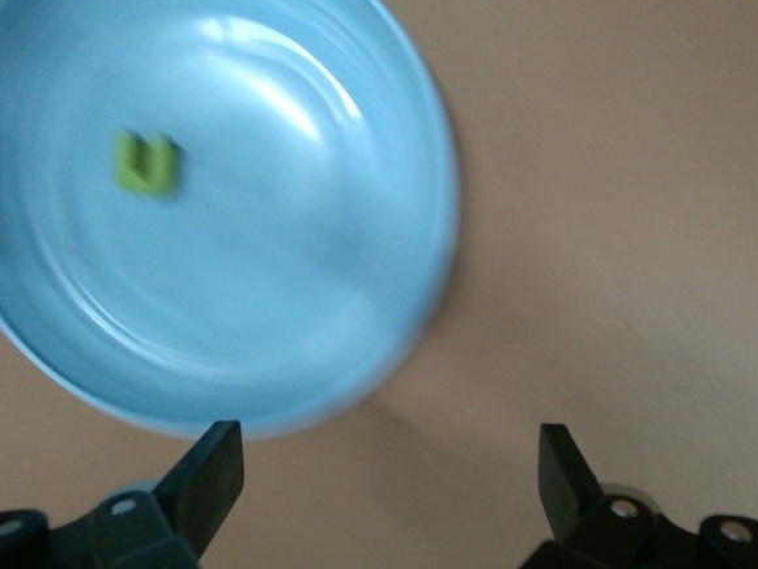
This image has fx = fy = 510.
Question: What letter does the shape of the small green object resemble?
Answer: The small green object is shaped like the letter U.

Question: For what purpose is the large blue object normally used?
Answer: It is a plate, which is normally used for holding or serving food.

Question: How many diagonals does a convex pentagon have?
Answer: A convex pentagon has five diagonals.

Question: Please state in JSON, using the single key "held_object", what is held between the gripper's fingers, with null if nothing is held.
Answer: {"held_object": null}

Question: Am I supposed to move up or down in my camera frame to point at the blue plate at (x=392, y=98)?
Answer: up

